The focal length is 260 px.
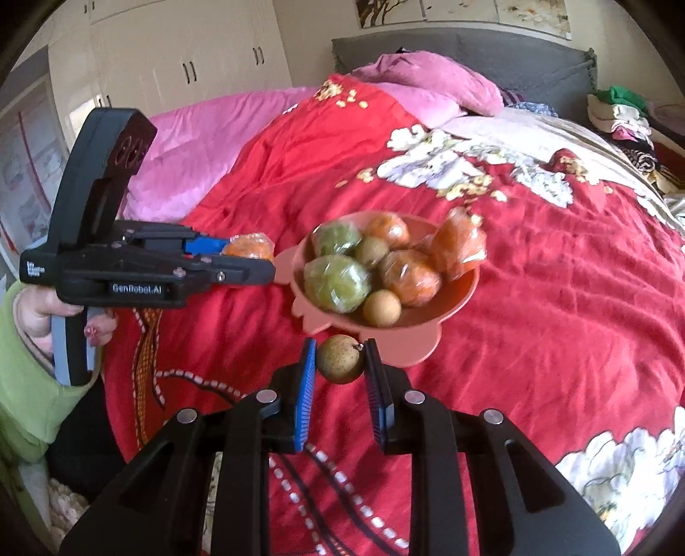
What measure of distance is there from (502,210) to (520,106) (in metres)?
1.58

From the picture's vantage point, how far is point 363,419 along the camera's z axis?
0.437 feet

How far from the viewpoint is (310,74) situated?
6.654 ft

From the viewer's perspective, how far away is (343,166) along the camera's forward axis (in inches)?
15.52

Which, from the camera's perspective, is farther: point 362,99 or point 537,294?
point 362,99

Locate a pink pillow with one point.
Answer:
(428, 81)

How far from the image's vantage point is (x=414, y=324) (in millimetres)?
156

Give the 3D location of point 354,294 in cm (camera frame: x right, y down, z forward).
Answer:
(1.0, 0.8, 17.4)

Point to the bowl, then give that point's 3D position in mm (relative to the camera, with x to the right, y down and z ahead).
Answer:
[464, 294], at (81, 8, 157)

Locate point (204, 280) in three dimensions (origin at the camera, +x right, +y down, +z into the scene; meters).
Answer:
(-0.075, -0.001, 0.134)

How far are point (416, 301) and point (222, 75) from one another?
8.693 ft

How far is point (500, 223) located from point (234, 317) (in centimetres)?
26.3

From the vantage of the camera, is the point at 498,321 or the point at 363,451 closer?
the point at 363,451

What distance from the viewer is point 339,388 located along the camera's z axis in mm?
151

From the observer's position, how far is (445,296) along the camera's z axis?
0.556 ft

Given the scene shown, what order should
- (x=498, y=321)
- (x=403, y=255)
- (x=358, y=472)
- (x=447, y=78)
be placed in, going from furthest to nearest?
(x=447, y=78)
(x=403, y=255)
(x=498, y=321)
(x=358, y=472)

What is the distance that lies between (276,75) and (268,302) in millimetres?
2900

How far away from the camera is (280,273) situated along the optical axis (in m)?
0.22

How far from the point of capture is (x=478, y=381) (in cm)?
12.4
